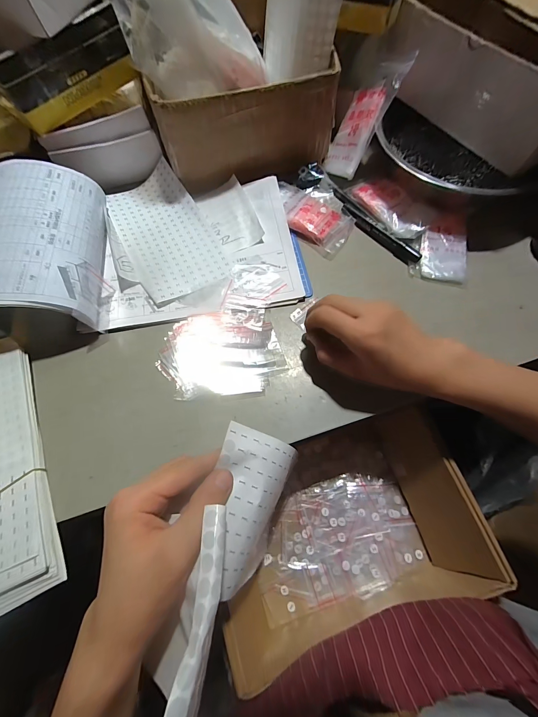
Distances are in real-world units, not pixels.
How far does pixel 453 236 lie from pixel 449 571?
426 mm

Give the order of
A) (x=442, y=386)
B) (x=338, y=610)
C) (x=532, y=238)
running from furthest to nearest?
(x=532, y=238), (x=338, y=610), (x=442, y=386)

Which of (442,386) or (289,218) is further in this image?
(289,218)

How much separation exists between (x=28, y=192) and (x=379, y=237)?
452mm

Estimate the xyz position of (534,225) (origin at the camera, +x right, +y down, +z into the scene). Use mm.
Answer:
(361, -182, 397)

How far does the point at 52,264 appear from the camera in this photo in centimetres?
31.5

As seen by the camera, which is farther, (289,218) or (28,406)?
(289,218)

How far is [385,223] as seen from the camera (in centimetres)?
40.6

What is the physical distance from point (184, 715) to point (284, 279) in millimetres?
370

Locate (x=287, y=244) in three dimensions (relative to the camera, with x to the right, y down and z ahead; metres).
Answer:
(0.025, -0.159, 0.398)

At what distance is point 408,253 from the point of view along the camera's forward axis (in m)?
0.386

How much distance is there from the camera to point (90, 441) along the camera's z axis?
1.013ft

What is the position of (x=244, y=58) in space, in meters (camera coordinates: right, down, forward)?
(-0.033, -0.405, 0.376)

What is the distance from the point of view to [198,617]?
168 millimetres

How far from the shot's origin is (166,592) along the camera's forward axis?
18.0 cm

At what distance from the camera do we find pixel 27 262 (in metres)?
0.305

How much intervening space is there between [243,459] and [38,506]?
20.9cm

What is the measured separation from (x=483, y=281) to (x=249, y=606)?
0.514 m

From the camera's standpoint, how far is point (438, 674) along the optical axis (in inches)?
8.24

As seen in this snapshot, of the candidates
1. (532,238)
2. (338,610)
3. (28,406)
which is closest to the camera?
(28,406)

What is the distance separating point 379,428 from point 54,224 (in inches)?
19.80

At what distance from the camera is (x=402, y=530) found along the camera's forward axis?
0.405 meters

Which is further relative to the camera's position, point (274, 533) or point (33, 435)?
point (274, 533)
